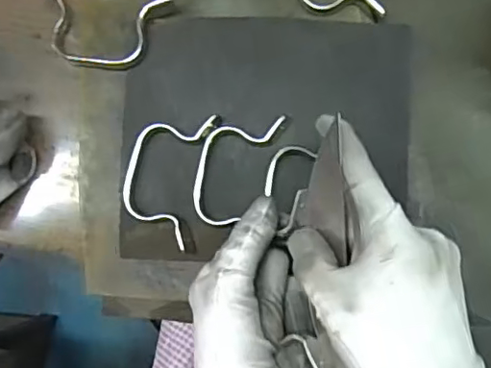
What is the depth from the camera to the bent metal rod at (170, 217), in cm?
41.5
